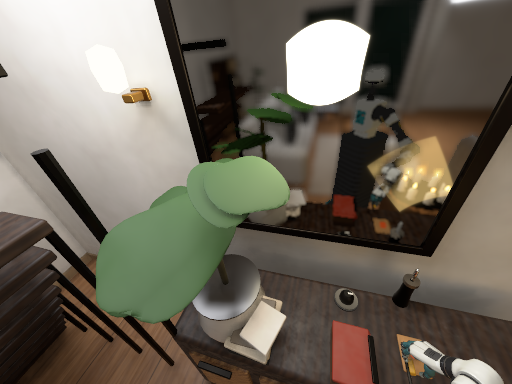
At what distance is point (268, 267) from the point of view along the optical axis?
1.598 m

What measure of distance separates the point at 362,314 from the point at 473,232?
63.6cm

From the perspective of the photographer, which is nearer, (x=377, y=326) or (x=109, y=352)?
(x=377, y=326)

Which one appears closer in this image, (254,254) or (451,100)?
(451,100)

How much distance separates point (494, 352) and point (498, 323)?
0.154 metres

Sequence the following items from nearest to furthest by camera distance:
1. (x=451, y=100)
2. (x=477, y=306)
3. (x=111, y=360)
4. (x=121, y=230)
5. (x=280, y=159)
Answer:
1. (x=121, y=230)
2. (x=451, y=100)
3. (x=280, y=159)
4. (x=477, y=306)
5. (x=111, y=360)

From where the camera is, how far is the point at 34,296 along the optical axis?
86.7 cm

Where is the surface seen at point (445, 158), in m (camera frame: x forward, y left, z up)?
(0.783, -0.702, 0.124)

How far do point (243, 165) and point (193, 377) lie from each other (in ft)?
5.653

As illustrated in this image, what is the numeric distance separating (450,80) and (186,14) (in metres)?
0.902

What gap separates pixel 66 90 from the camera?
116.9 cm

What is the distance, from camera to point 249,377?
104.1cm

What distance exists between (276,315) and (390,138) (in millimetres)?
891

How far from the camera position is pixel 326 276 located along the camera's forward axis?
1.462 meters

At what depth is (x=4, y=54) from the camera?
1.148m

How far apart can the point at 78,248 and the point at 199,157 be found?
7.495 feet

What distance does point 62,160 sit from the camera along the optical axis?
156.0cm

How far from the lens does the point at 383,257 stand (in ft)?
3.978

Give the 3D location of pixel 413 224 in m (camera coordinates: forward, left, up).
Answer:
(0.981, -0.730, -0.151)

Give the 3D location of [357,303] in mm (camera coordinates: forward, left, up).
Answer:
(1082, -519, -570)

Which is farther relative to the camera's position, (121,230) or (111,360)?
(111,360)

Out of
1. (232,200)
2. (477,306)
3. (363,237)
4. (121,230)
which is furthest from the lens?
(477,306)

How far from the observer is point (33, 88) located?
1.230m
